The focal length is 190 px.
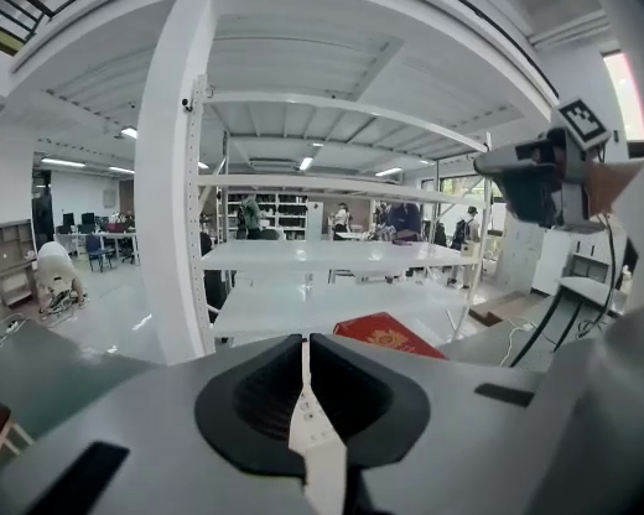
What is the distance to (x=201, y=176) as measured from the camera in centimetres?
73.6

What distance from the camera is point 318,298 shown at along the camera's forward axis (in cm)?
139.8

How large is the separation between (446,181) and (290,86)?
215.63 inches

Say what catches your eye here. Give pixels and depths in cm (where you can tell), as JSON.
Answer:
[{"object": "white pillar", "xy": [176, 178], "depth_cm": 65.0}, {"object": "red book", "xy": [387, 334], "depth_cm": 45.4}, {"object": "dark floor", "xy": [47, 365]}]

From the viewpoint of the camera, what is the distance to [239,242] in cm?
139.9

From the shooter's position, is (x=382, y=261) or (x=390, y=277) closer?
(x=382, y=261)

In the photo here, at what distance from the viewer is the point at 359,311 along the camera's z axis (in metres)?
1.253

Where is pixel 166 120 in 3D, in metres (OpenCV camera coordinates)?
(-0.667, -0.595, 0.533)

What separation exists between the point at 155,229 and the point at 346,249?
1.136m

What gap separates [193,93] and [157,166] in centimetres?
42.8

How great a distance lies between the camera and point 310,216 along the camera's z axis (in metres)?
5.257

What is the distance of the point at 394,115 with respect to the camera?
0.851 meters

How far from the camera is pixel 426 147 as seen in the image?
1307 mm

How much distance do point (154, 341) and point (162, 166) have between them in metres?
1.980

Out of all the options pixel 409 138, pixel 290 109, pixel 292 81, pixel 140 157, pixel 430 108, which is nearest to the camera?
pixel 140 157

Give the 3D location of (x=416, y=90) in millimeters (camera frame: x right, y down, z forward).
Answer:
(1255, -2076, 1753)

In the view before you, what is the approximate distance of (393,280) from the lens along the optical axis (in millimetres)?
1784

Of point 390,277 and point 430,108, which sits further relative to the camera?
point 430,108
